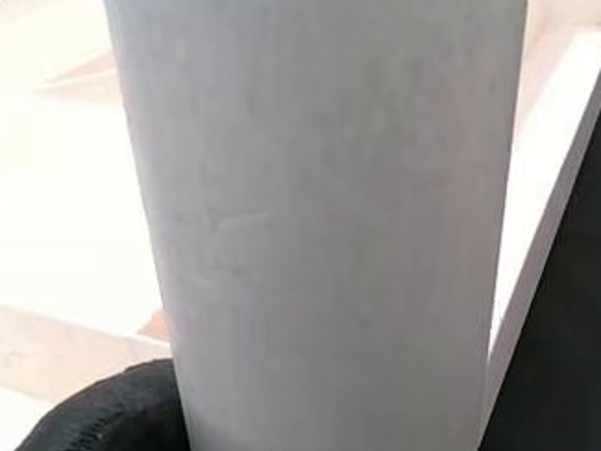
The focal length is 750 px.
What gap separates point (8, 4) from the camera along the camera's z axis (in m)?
0.371

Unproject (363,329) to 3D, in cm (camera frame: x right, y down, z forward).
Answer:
(0.6, 1.0, 6.7)

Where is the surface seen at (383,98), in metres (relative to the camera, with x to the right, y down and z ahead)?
(0.007, -0.010, 0.060)

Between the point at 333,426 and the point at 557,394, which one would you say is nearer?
the point at 333,426

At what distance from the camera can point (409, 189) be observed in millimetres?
63

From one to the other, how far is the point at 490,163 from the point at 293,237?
20 millimetres

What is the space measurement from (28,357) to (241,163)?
0.143 m

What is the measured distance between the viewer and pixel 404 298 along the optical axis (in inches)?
2.63

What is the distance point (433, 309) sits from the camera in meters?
0.069

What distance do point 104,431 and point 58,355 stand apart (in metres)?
0.113

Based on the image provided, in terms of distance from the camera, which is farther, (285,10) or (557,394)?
(557,394)

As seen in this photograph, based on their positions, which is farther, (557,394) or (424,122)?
(557,394)

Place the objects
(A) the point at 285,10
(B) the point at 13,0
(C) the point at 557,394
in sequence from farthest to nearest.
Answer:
(B) the point at 13,0 → (C) the point at 557,394 → (A) the point at 285,10

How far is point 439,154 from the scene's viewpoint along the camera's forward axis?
0.208 feet

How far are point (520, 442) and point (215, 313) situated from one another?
0.137 metres

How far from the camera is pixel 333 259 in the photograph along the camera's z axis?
0.064 metres

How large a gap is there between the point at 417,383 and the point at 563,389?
0.470 ft

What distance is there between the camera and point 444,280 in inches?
2.70

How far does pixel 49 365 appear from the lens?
0.184m

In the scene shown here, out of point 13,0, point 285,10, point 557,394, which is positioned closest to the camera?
point 285,10

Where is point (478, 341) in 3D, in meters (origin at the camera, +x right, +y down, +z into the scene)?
(0.019, 0.012, 0.077)

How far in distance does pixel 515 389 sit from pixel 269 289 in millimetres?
152

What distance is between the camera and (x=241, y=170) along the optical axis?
0.207 ft
